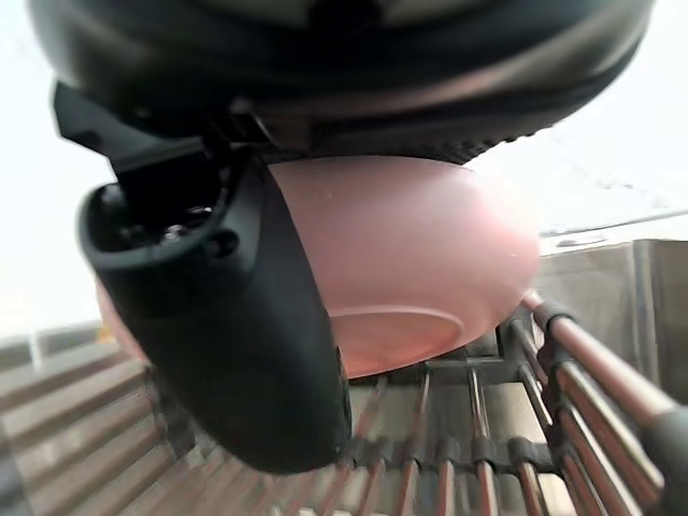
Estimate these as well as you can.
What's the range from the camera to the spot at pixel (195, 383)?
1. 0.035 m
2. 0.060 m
2
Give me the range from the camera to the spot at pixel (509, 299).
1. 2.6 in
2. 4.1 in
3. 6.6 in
2
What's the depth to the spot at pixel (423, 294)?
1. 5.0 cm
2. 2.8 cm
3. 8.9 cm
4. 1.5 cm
3
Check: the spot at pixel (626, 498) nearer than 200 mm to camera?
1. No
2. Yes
2
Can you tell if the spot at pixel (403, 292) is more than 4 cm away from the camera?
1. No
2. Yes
2
